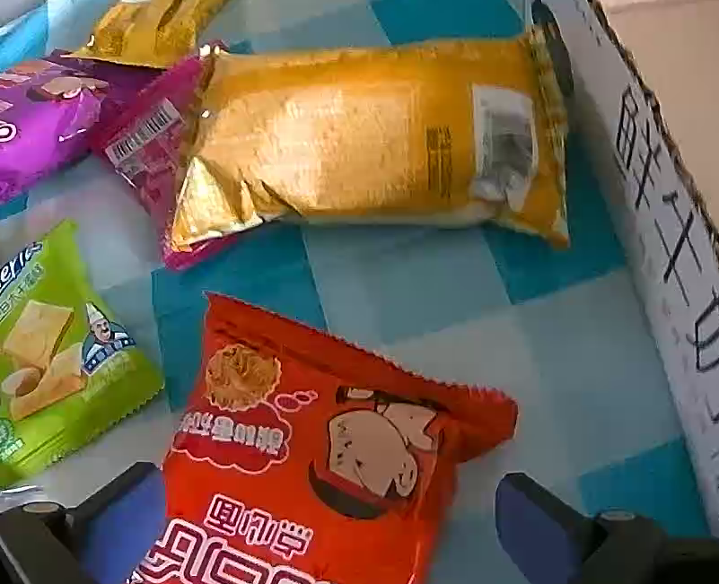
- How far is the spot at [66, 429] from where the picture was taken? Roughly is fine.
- Its depth is about 20 cm.
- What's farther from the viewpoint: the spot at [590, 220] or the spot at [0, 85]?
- That's the spot at [0, 85].
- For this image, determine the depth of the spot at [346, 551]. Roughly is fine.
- I'd estimate 15 cm.
